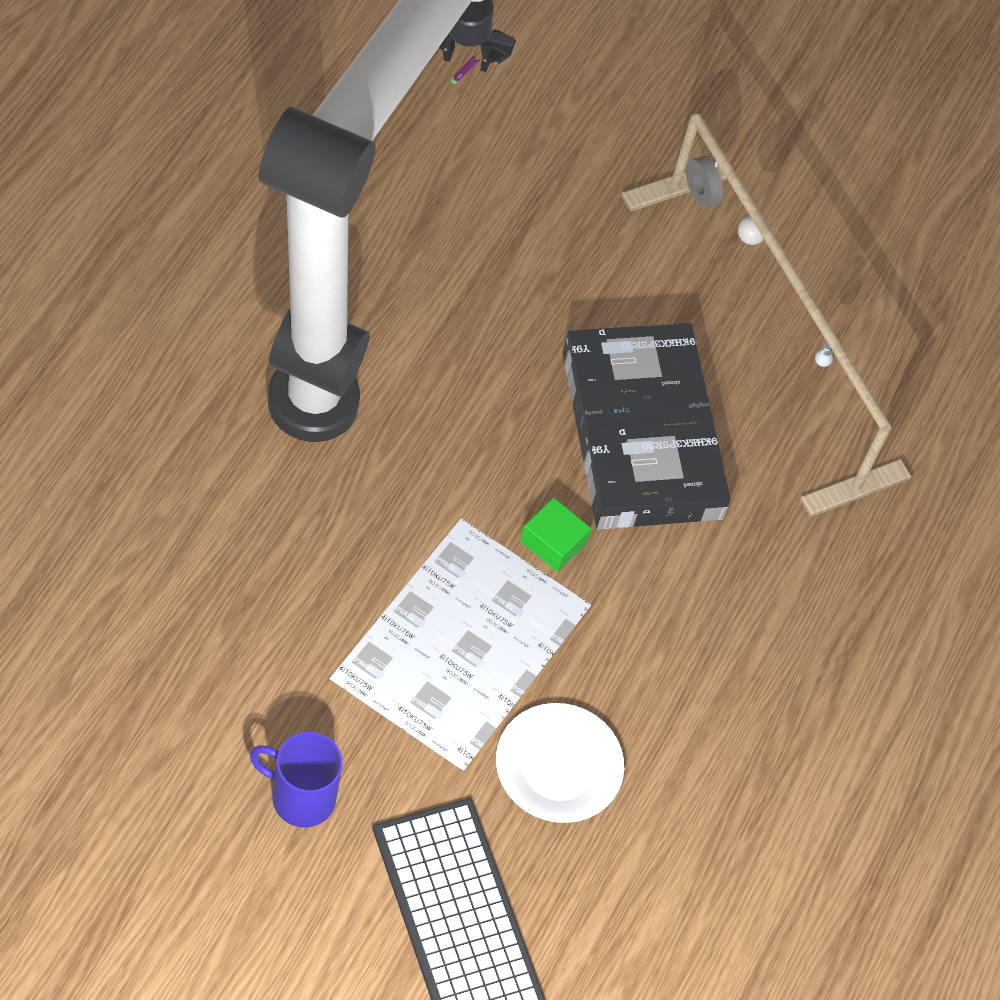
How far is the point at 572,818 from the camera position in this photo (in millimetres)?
3246

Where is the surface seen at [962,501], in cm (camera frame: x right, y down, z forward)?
(63.4, 0.2, 356.6)

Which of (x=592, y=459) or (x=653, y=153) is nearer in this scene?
(x=592, y=459)

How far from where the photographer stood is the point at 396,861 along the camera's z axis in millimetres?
3191

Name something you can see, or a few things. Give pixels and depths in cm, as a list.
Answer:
- keyboard (456, 906): 317.6 cm
- ball (749, 232): 355.6 cm

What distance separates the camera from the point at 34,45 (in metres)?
3.749

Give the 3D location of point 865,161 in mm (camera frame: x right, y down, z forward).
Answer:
(539, -499, 3833)

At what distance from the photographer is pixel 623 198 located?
373.9cm

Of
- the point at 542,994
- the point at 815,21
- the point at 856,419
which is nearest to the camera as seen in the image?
the point at 542,994

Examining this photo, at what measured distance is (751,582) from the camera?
346.3cm

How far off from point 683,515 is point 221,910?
2.690 feet

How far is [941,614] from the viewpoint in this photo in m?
3.475

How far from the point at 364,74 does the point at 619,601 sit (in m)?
0.821

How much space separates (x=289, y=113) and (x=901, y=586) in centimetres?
111.7

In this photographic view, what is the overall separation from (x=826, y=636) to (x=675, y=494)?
0.274 metres

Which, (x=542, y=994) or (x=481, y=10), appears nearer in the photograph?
(x=542, y=994)

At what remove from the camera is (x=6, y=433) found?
135.21 inches

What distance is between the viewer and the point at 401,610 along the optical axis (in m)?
3.378
